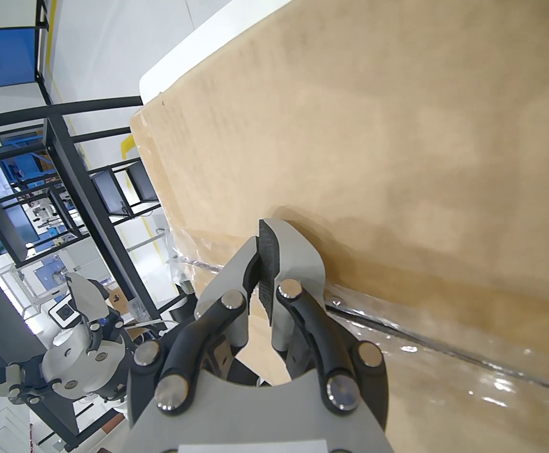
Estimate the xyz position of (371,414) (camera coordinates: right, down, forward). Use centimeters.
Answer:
(2.6, 5.0, 6.0)

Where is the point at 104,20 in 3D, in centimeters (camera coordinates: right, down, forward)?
(-115.9, -141.0, 141.4)

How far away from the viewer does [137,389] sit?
62mm

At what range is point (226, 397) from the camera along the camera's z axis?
60 mm

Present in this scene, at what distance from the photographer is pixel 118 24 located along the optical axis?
4.416 feet

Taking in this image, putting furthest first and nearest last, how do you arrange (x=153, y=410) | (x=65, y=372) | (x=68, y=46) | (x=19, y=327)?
(x=68, y=46) → (x=19, y=327) → (x=65, y=372) → (x=153, y=410)

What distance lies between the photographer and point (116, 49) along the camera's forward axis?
1473 millimetres

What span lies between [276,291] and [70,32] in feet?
9.814

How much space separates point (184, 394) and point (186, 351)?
1.2 centimetres

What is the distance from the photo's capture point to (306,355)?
81 mm

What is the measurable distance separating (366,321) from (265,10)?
292 mm

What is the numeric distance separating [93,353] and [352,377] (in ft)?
0.926

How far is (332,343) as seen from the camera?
7.2 cm

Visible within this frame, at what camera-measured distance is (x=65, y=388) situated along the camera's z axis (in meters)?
0.215

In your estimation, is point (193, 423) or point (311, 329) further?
point (311, 329)

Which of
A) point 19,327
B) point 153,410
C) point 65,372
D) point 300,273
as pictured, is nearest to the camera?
point 153,410

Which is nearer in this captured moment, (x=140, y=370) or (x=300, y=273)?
(x=140, y=370)

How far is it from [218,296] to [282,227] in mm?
43

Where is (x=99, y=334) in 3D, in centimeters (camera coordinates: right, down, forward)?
(-18.1, 11.3, 22.6)

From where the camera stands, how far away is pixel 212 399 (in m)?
0.060

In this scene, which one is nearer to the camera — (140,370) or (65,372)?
(140,370)

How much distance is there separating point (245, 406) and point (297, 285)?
0.042m

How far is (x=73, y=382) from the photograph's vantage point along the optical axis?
0.727 ft
